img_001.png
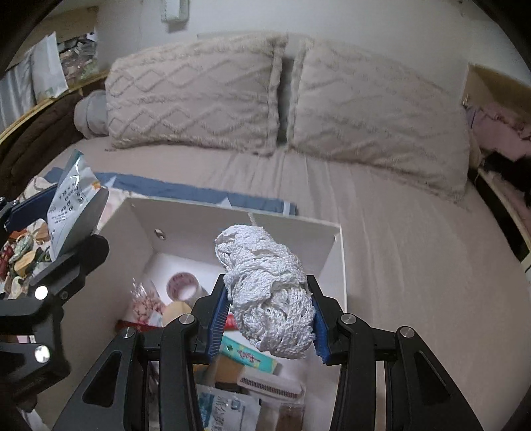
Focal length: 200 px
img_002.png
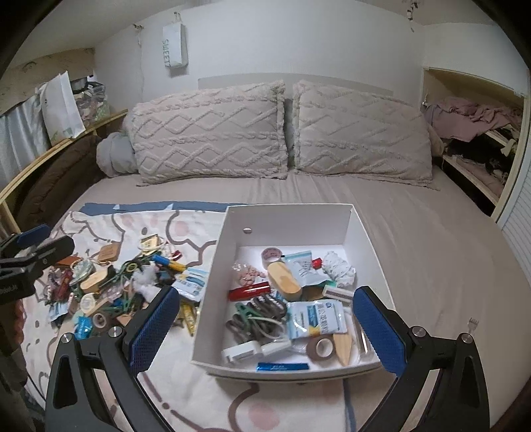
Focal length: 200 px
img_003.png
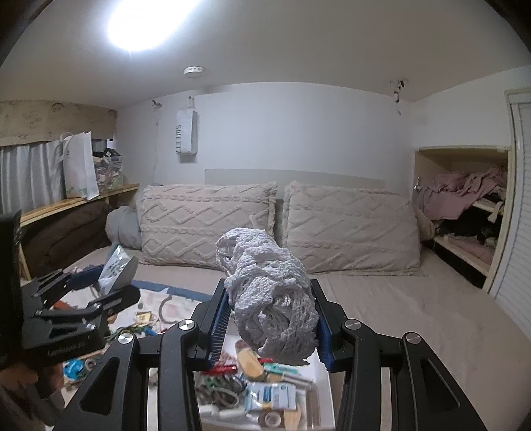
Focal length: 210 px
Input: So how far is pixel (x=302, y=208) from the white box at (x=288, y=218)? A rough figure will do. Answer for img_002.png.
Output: The straight-line distance between pixel (x=302, y=208) and the white box at (x=288, y=218) is 4 centimeters.
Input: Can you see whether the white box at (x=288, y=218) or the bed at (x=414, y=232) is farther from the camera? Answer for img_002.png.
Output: Checking the white box at (x=288, y=218) against the bed at (x=414, y=232), the farther from the camera turns out to be the bed.
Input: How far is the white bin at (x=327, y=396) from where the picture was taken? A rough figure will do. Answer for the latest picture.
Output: The camera sees the white bin at (x=327, y=396) at a depth of 27 centimeters.
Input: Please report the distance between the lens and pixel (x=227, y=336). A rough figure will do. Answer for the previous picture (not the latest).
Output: The camera depth at pixel (x=227, y=336) is 31 centimeters.
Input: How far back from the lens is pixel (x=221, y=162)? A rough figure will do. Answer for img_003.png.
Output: Pixel (x=221, y=162) sits 129 centimeters from the camera.
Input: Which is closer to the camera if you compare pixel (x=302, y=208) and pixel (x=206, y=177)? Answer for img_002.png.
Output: Of pixel (x=302, y=208) and pixel (x=206, y=177), the shallower in depth is pixel (x=302, y=208).
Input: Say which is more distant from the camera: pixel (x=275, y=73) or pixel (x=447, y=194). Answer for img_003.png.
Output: Comparing how far pixel (x=275, y=73) and pixel (x=447, y=194) are from the camera, the farther is pixel (x=275, y=73).
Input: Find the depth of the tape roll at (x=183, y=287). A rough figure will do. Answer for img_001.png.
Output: The distance between the lens and the tape roll at (x=183, y=287) is 23 centimeters.
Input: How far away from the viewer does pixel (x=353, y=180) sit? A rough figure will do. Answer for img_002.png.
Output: Pixel (x=353, y=180) appears at a camera distance of 73 centimeters.
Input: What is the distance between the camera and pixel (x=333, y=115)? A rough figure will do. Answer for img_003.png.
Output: The estimated depth of pixel (x=333, y=115) from the camera is 115 centimeters.
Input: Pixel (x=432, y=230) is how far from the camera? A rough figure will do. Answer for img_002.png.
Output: Pixel (x=432, y=230) sits 49 centimeters from the camera.
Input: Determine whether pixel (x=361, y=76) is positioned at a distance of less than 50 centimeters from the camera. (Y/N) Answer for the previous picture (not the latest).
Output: N.
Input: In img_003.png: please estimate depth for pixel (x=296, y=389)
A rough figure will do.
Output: The range from the camera to pixel (x=296, y=389) is 31 centimeters.
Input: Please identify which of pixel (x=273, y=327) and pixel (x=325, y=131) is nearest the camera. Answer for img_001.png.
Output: The nearer to the camera, of pixel (x=273, y=327) and pixel (x=325, y=131), is pixel (x=273, y=327).
